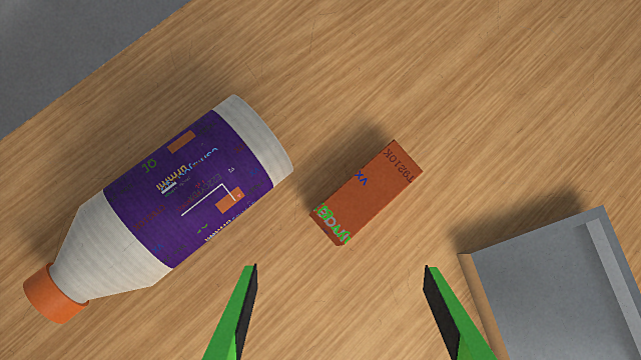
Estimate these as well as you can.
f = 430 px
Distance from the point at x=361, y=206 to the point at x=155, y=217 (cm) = 11.5
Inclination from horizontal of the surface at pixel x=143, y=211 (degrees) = 1
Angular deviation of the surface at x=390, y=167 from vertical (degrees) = 90
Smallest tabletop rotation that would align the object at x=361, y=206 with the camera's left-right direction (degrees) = 42
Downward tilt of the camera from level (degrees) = 77
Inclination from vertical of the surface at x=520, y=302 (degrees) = 90
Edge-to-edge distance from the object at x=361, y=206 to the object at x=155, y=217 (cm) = 2.5
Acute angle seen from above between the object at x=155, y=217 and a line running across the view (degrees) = 41
